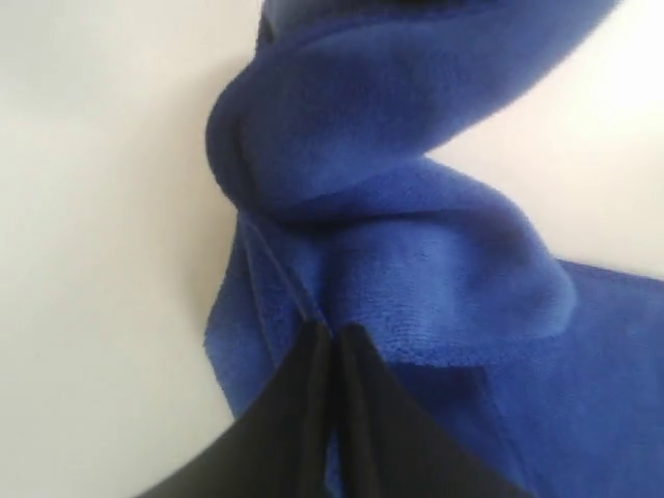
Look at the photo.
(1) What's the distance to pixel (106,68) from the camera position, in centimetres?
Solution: 22.0 cm
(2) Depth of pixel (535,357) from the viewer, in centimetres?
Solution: 20.3 cm
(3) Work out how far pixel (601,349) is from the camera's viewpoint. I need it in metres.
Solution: 0.206 m
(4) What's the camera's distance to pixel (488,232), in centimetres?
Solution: 20.5 cm
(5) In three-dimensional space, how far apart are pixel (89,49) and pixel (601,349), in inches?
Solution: 9.7 in
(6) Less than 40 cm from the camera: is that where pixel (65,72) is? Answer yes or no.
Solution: Yes
